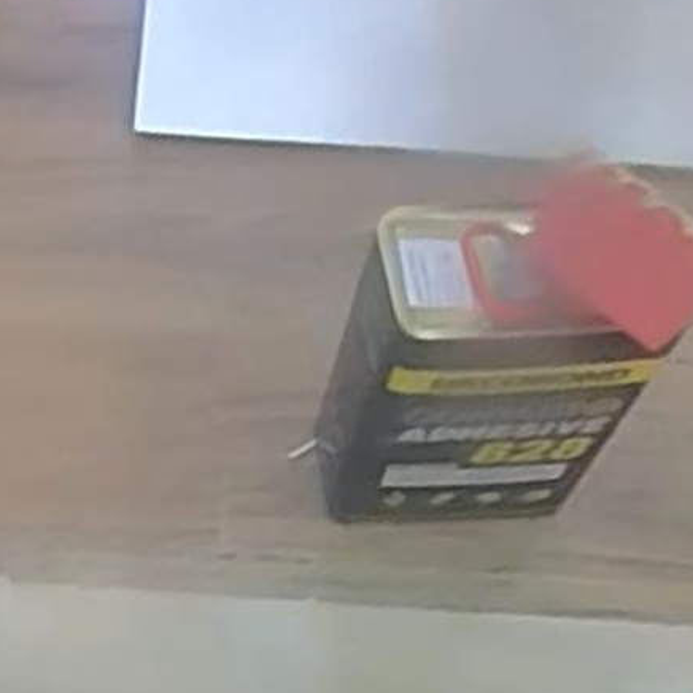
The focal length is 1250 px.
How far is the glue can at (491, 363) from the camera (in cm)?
78.0
